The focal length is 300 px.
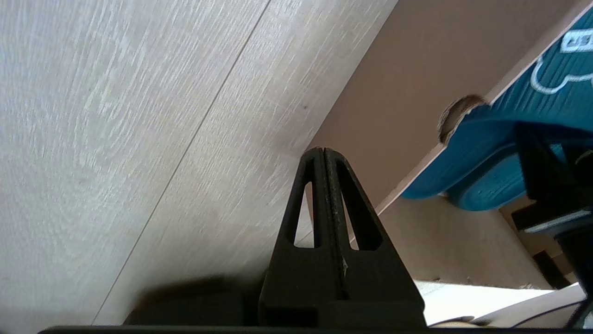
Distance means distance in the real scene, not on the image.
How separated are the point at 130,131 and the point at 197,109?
6.6 centimetres

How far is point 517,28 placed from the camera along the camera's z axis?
0.432 feet

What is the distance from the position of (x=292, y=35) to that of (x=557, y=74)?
183mm

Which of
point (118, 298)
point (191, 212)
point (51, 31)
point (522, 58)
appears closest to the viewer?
point (522, 58)

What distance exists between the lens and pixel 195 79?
0.813ft

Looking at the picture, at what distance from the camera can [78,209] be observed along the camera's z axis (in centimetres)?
33.7

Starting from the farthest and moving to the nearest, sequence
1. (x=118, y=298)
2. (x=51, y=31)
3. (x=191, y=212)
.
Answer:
(x=118, y=298)
(x=191, y=212)
(x=51, y=31)

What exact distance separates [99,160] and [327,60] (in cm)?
23.6

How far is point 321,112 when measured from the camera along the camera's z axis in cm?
28.6

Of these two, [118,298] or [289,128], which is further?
[118,298]

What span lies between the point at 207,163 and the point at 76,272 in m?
0.292

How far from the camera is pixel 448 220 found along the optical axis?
0.331 metres

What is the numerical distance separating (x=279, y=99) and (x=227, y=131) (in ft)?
0.197

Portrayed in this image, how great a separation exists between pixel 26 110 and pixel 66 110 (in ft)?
0.097

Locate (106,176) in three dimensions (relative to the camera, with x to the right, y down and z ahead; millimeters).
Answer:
(-194, 8, 309)

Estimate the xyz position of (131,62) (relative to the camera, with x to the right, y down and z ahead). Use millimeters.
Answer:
(-125, -82, 232)

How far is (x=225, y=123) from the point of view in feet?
0.922

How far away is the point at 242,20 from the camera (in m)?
0.221

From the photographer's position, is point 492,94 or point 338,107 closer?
point 492,94

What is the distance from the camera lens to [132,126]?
0.891 ft

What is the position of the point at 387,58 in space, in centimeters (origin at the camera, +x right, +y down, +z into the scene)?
(6.8, -8.1, 22.0)

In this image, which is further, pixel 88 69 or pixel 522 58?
pixel 88 69

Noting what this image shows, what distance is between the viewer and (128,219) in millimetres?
360
